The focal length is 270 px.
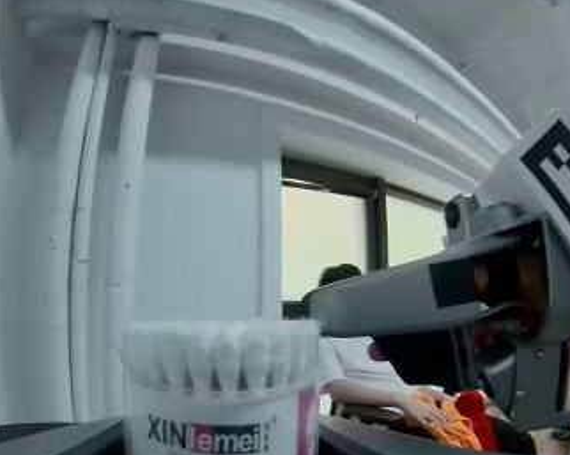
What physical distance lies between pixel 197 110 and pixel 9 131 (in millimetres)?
796

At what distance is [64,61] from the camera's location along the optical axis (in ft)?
3.008

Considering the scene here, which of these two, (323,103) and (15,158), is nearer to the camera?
(15,158)

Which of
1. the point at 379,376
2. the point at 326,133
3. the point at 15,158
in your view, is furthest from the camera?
the point at 326,133

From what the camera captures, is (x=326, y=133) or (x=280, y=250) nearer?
(x=280, y=250)

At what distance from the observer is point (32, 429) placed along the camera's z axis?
28.6 cm

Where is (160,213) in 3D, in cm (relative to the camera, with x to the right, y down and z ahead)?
(-48.7, -7.1, 99.7)

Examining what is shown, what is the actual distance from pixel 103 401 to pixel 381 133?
6.651 ft

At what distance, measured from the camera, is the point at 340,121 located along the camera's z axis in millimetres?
1614

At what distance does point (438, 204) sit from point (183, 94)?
2.324m

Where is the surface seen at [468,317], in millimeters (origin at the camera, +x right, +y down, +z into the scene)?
(82, 35, 108)

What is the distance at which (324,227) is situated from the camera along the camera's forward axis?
180.0 centimetres

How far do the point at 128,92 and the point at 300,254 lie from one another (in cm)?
123.2

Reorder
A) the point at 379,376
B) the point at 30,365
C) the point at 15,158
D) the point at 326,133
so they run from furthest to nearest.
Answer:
the point at 326,133 → the point at 379,376 → the point at 15,158 → the point at 30,365

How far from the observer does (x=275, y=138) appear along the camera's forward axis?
135.3 cm

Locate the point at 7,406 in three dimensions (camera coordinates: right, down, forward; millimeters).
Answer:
(-1033, 639, 515)

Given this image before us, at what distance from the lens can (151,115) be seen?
106.3 centimetres

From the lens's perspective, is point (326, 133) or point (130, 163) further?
point (326, 133)

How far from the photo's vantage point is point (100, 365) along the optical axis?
61.3 cm

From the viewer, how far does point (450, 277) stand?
0.373 feet

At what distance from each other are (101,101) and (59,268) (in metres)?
0.580

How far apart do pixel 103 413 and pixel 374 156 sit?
6.248 feet

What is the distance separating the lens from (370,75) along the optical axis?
1318 mm
